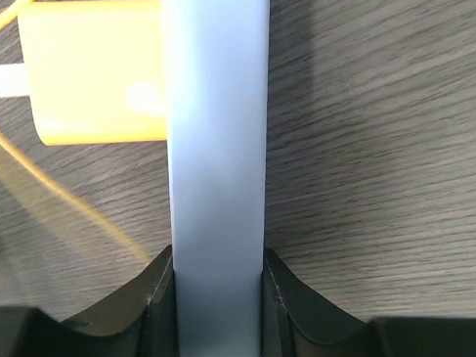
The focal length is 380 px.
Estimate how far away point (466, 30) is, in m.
0.106
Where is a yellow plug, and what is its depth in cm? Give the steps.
Position in the image: (92, 52)
Edges: (89, 1), (94, 143)
Span in the image = √((94 − 89)² + (143 − 1)²) = 142 px
Actual span ≈ 4.0 cm
Depth = focal length × actual span ÷ span in the image = 380 × 4.0 ÷ 142 = 10.7 cm
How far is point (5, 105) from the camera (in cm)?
19.9
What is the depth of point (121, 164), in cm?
17.4
